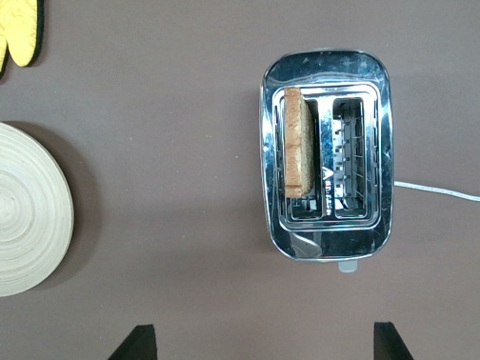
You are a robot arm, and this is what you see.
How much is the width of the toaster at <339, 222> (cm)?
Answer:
15.1 cm
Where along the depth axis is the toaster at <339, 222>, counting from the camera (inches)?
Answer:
17.2 in
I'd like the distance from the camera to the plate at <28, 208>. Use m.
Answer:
0.613 m
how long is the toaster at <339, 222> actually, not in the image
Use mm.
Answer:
247 mm
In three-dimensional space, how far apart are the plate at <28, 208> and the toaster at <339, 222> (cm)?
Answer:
52.8 cm
